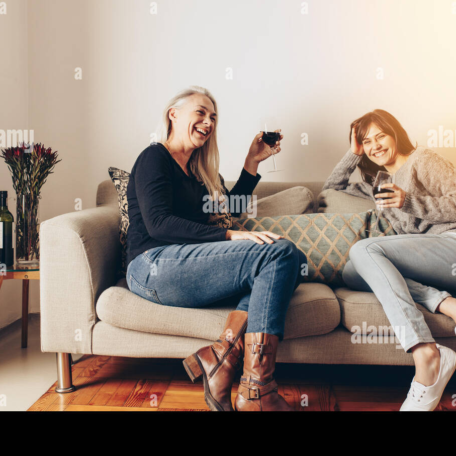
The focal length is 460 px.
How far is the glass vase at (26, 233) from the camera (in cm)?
193.9
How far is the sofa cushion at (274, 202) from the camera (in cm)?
201.2
